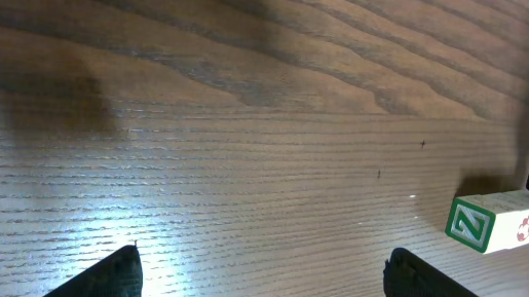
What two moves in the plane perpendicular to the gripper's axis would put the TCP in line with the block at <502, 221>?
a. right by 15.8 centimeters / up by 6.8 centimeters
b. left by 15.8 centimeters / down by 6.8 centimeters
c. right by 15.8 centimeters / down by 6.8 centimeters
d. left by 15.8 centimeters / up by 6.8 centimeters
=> c
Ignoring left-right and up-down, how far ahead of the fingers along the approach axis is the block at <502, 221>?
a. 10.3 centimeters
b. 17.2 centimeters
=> a
